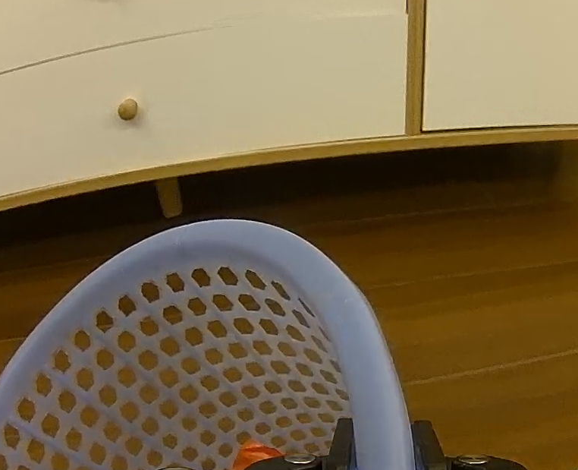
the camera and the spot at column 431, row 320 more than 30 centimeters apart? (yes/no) yes
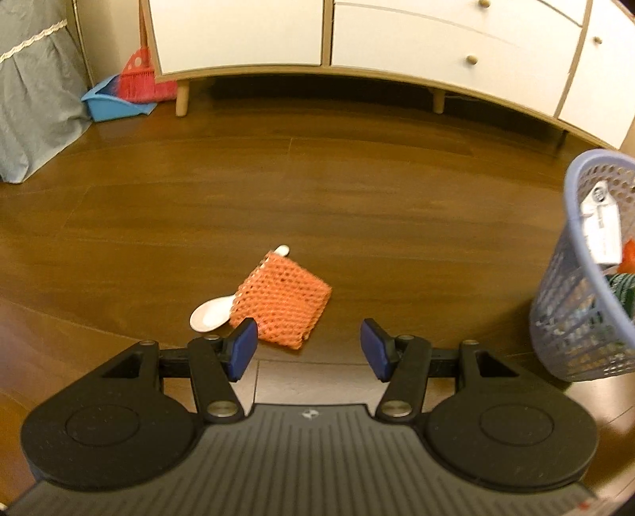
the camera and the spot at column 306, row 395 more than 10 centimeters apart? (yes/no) yes
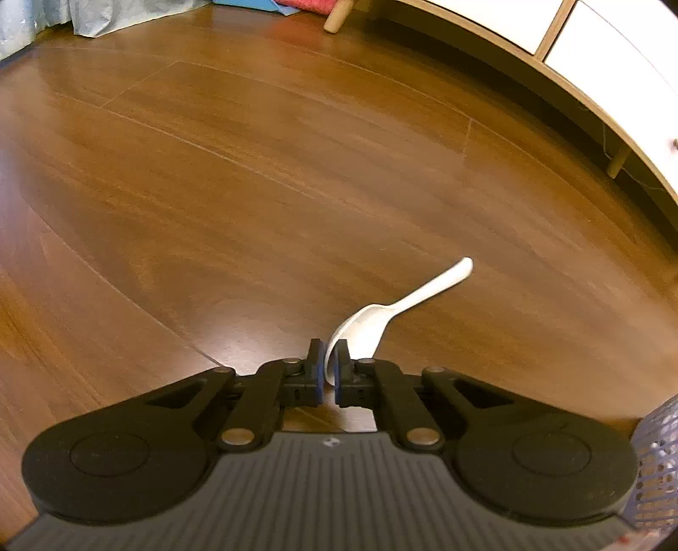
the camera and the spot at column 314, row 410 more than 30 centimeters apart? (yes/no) no
